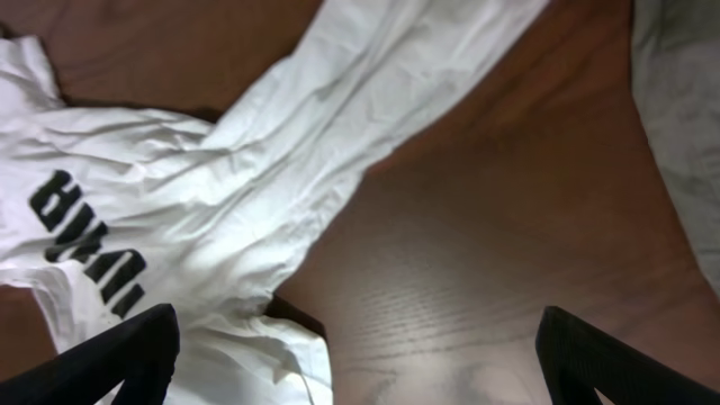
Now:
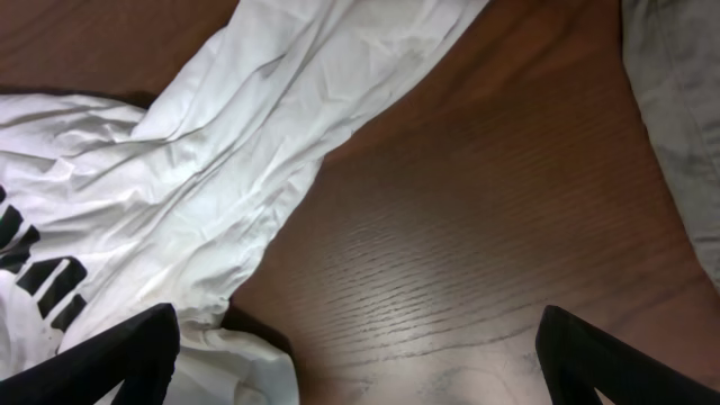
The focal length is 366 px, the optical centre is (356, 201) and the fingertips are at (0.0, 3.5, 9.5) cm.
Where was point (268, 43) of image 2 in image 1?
[324, 71]
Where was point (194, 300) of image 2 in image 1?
[240, 292]
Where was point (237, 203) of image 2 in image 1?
[288, 206]
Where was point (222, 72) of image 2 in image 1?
[283, 94]
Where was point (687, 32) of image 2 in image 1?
[687, 71]
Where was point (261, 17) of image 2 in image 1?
[319, 49]
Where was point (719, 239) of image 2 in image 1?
[717, 250]
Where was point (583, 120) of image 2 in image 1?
[597, 144]
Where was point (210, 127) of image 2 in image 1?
[270, 140]
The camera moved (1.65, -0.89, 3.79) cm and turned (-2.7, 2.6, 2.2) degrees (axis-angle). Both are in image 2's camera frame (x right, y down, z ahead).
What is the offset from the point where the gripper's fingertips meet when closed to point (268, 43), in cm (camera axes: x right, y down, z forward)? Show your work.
Match in image 1: (324, 71)
Lens distortion: small
With the camera's turn undone = (324, 71) rotated by (2.7, -2.6, -2.2) degrees = (301, 52)
Disparity in x = 301 - 268 = 33 px
Pixels from centre = 301 - 356 = -55 px
Depth = (focal length * move right - pixels from centre * move ahead) / disparity = (366 * 1.65 - (-55) * 3.79) / 33 = (603.9 - (-208.45)) / 33 = 812.35 / 33 = 24.6 cm
Right of the camera = (x - centre x) * depth / focal length = (268 - 356) * 24.6 / 366 = -5.9 cm
Down from the camera = (y - centre y) * depth / focal length = (43 - 201) * 24.6 / 366 = -10.6 cm
From the fingertips = (right, down, depth) - fingertips = (-5.9, -10.6, 24.6) - (0.0, 3.5, 9.5) = (-5.9, -14.1, 15.1) cm
Between the fingers? no
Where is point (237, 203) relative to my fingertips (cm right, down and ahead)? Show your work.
Match in image 1: (288, 206)
Lens distortion: small
With the camera's turn undone = (288, 206) rotated by (2.7, -2.6, -2.2) degrees = (271, 192)
Disparity in x = 271 - 237 = 34 px
Pixels from centre = 271 - 356 = -85 px
Depth = (focal length * move right - pixels from centre * move ahead) / disparity = (366 * 1.65 - (-85) * 3.79) / 34 = (603.9 - (-322.15)) / 34 = 926.05 / 34 = 27.2 cm
Right of the camera = (x - centre x) * depth / focal length = (237 - 356) * 27.2 / 366 = -8.8 cm
Down from the camera = (y - centre y) * depth / focal length = (203 - 201) * 27.2 / 366 = 0.1 cm
From the fingertips = (right, down, depth) - fingertips = (-8.8, 0.1, 27.2) - (0.0, 3.5, 9.5) = (-8.8, -3.4, 17.7) cm
Between the fingers? no
